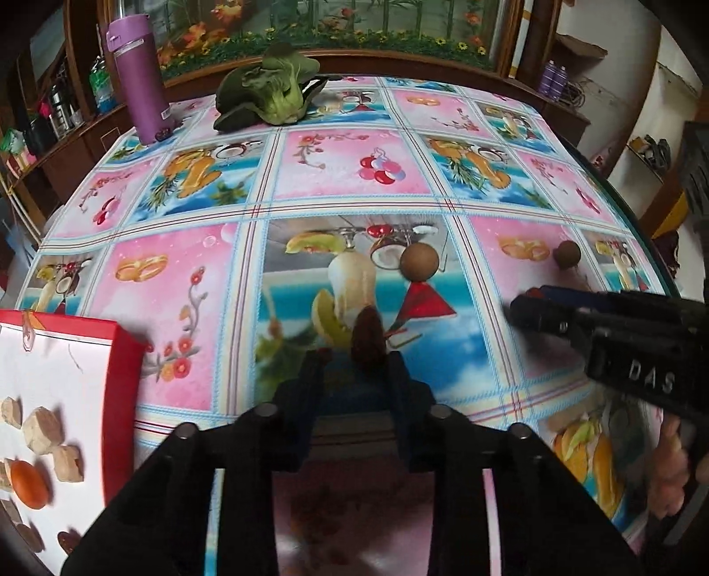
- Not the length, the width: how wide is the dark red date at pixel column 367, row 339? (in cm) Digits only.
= 1.6
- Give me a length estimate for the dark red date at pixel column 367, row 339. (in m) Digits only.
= 0.032
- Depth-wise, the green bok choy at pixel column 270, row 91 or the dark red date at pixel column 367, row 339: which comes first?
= dark red date
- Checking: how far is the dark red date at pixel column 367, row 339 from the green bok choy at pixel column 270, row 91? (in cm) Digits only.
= 26.0
